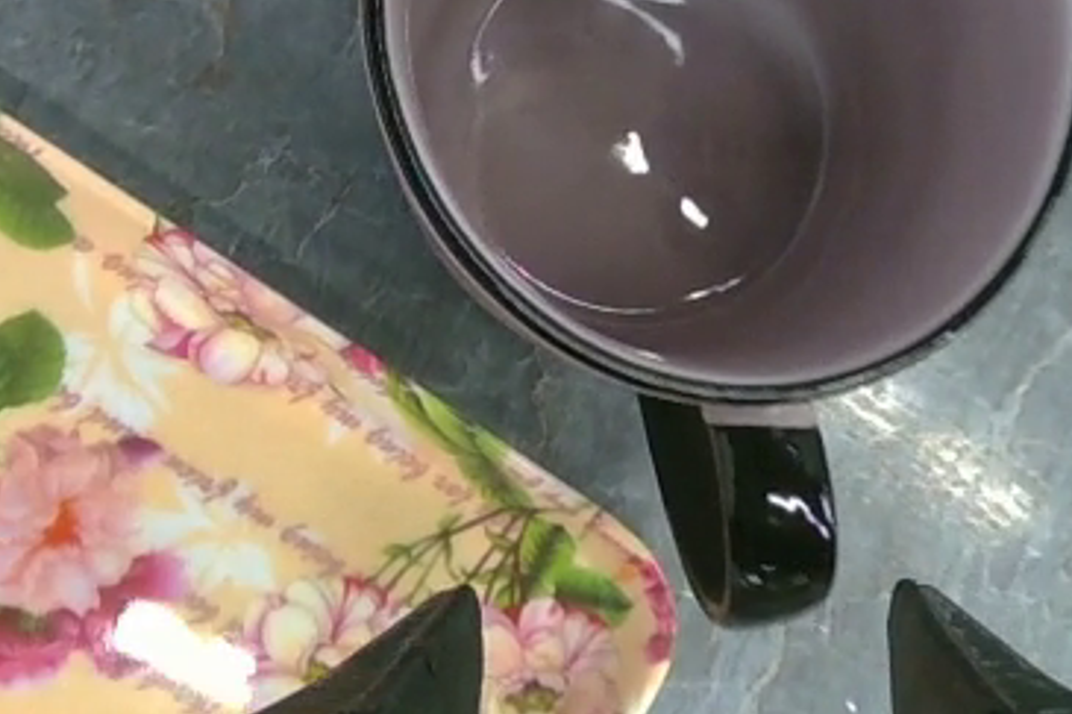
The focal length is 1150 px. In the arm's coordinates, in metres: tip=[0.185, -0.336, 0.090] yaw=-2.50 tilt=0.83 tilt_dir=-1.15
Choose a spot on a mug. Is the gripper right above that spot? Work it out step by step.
Mug: at (729, 33)
Going straight down, the gripper lands at: (613, 552)
Offset right in the image: about 0.026 m
Offset up in the image: about 0.097 m
Image right, in the arm's axes = (cos(yaw), sin(yaw)) = (cos(-2.50), sin(-2.50)) = (-0.801, -0.598)
Image up, in the arm's axes = (-sin(yaw), cos(yaw)) = (0.598, -0.801)
Move = offset right * image right + offset up * image up = 0.026 * (-0.801, -0.598) + 0.097 * (0.598, -0.801) = (0.037, -0.093) m
Target = tip + move = (0.185, -0.336) + (0.037, -0.093) = (0.222, -0.429) m
Length of the move = sqrt(0.037^2 + (-0.093)^2) = 0.100 m
Lined up (within 0.02 m)? 0.100 >= 0.02, so no
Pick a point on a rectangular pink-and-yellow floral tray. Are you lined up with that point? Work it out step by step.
Rectangular pink-and-yellow floral tray: at (83, 498)
Going straight down, the gripper lands at: (613, 552)
Offset right in the image: about -0.090 m
Offset up in the image: about 0.011 m
Image right, in the arm's axes = (cos(yaw), sin(yaw)) = (cos(-2.50), sin(-2.50)) = (-0.801, -0.598)
Image up, in the arm's axes = (-sin(yaw), cos(yaw)) = (0.598, -0.801)
Move = offset right * image right + offset up * image up = -0.090 * (-0.801, -0.598) + 0.011 * (0.598, -0.801) = (0.079, 0.045) m
Target = tip + move = (0.185, -0.336) + (0.079, 0.045) = (0.264, -0.291) m
Length of the move = sqrt(0.079^2 + 0.045^2) = 0.091 m
Lined up (within 0.02 m)? 0.091 >= 0.02, so no
